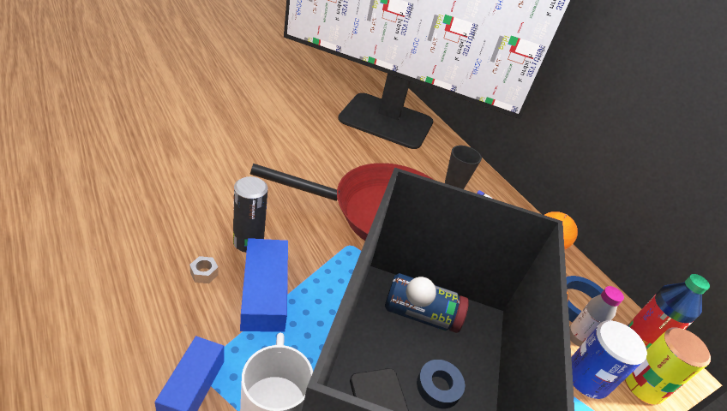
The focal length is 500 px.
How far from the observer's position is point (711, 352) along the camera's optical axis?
949mm

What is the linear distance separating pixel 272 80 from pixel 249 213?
632 millimetres

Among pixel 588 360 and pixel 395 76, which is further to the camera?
pixel 395 76

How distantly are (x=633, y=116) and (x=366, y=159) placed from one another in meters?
0.555

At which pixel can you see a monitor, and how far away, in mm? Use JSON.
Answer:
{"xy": [432, 53], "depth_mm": 1123}

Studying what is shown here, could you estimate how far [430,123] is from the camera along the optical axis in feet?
4.212

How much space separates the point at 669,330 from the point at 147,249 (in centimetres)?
83.2

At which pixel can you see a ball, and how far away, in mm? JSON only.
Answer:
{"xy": [421, 292], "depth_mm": 734}

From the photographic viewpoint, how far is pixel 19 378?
24.97 inches

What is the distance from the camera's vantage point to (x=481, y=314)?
85.0 cm

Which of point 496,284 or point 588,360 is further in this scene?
point 496,284

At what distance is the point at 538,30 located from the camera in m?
1.017

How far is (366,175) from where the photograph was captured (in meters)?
1.042

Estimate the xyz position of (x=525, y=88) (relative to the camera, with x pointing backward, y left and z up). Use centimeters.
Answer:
(-109.6, -35.8, 25.9)

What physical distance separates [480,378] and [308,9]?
0.889 meters

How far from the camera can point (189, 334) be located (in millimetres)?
725

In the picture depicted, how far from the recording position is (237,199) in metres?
0.785

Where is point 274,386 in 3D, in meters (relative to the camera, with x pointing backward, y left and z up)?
(-0.685, 0.123, -0.251)

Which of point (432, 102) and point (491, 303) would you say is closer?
point (491, 303)

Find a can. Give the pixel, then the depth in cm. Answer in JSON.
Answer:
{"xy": [249, 211], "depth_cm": 79.0}
